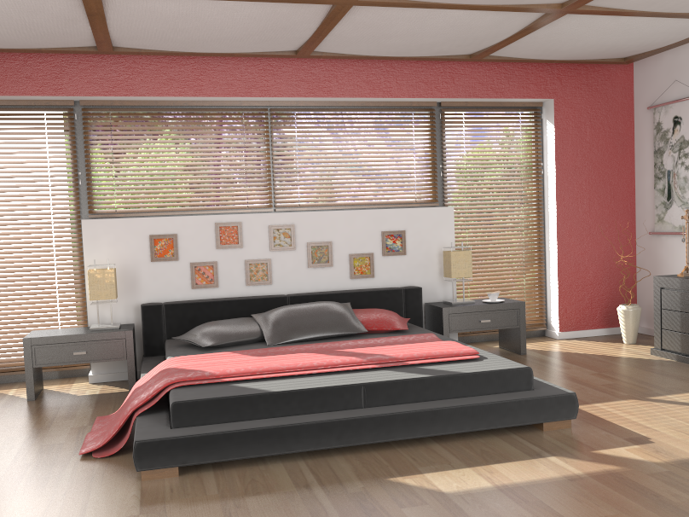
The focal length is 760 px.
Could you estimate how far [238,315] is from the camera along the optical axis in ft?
18.6

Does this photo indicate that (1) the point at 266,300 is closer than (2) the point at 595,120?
Yes

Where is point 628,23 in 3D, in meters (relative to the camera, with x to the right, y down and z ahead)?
(1.89, -1.57, 5.03)

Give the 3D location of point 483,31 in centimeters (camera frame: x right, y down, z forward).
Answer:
(94, -152, 509)

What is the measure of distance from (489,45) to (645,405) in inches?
112

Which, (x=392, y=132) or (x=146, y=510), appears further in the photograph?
(x=392, y=132)

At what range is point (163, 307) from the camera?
18.3 feet

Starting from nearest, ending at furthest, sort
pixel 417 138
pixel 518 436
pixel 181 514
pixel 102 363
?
pixel 181 514
pixel 518 436
pixel 102 363
pixel 417 138

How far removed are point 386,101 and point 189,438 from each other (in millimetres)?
3788

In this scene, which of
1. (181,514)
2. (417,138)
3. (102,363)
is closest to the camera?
(181,514)

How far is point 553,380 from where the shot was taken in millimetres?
4995

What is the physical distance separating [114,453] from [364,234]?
9.43 feet

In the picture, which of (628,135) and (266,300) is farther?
(628,135)

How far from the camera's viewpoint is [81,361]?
16.9ft

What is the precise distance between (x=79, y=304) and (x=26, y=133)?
1.32m

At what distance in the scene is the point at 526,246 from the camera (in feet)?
22.3

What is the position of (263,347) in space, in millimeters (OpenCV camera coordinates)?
(-526, 583, 4950)

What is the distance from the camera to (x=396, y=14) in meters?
4.66

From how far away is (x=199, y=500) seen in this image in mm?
3070

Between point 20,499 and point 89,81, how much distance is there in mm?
3394

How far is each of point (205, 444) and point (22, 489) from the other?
805mm

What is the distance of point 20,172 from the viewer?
5.69 meters

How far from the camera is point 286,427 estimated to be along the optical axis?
3.47m
